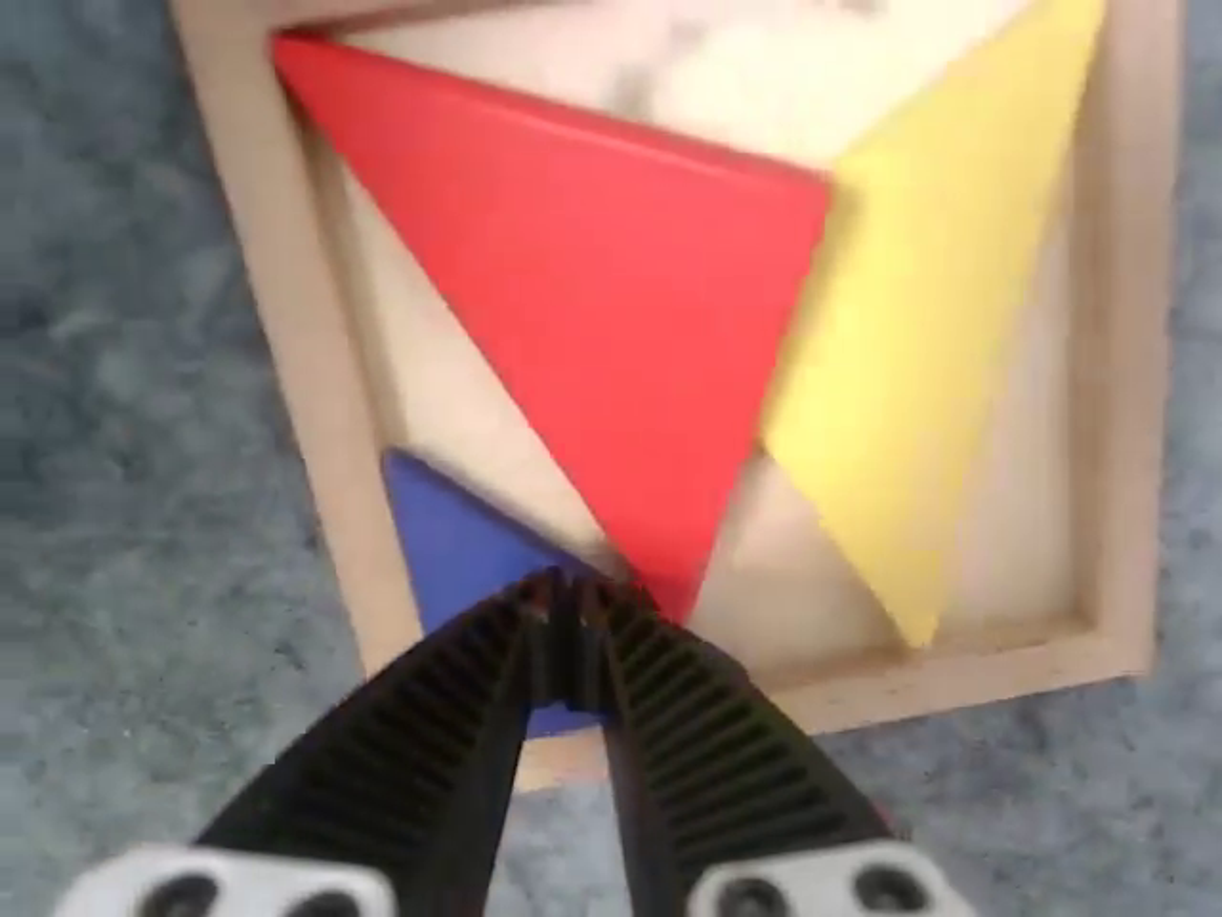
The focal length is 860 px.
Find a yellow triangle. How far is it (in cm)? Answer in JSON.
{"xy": [892, 362], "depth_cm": 12.2}
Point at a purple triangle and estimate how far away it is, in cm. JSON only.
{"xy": [464, 549], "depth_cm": 12.4}
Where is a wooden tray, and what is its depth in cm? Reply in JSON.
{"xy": [375, 363], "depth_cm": 12.2}
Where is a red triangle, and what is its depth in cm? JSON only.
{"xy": [621, 266], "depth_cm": 11.4}
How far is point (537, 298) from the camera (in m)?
0.115
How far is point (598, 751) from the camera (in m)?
0.139
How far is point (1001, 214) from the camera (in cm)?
11.6
